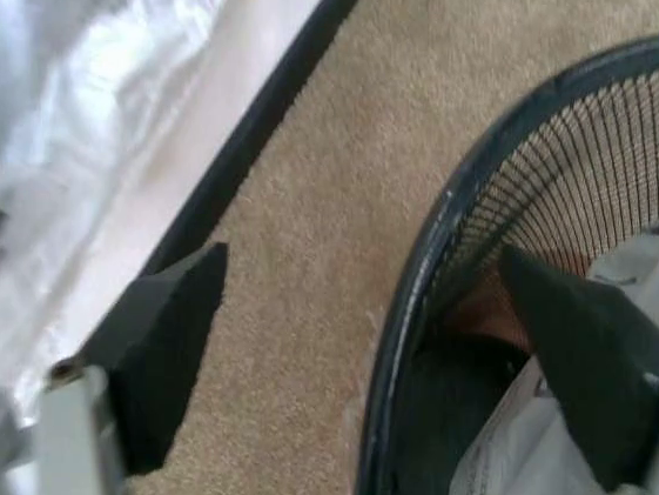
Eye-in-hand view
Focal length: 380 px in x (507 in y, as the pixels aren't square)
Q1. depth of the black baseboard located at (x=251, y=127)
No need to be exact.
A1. Roughly 15 in from the viewpoint.

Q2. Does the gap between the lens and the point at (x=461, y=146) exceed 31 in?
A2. nope

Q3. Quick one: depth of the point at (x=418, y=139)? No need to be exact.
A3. It's 17 in away.

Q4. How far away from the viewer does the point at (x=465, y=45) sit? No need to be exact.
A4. It's about 18 in away.

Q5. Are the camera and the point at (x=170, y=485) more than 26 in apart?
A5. nope

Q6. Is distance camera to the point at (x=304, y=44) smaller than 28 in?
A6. yep

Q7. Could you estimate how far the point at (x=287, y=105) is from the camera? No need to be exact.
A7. Roughly 17 in from the viewpoint.

